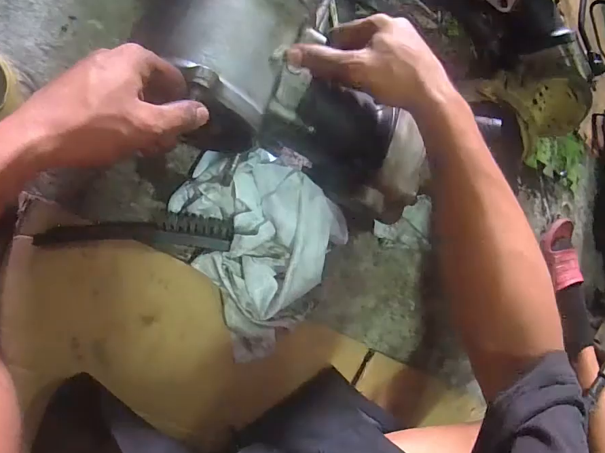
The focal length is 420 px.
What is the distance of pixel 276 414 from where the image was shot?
49.4 cm

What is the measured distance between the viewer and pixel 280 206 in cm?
45.1

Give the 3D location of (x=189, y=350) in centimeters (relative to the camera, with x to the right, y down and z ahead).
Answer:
(-13.2, 14.4, 46.1)

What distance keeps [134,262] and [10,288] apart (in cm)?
14.7

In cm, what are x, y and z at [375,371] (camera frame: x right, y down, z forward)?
(10.8, 20.1, 56.1)

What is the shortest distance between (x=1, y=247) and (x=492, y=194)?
18.73 inches

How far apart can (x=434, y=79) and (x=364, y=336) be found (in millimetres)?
372

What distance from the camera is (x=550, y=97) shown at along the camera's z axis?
480 mm

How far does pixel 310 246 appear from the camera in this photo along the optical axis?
0.469m

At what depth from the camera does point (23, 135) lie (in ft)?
0.583

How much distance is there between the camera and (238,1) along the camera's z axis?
314 mm

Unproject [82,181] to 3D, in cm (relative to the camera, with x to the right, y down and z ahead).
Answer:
(-23.8, -5.8, 41.5)

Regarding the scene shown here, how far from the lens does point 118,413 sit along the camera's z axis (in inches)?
14.59

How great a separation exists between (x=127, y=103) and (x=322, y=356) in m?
0.425

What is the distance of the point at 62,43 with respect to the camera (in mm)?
401

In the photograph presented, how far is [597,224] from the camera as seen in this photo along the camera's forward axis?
828 mm
